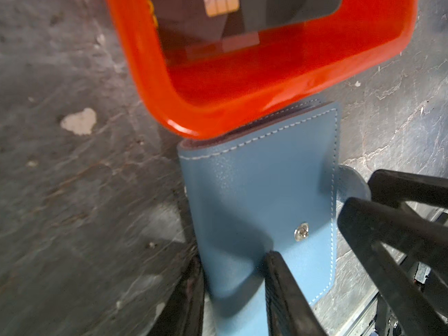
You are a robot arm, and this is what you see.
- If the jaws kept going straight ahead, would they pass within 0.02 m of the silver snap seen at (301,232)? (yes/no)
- no
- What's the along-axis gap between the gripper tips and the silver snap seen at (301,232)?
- ~1.5 cm
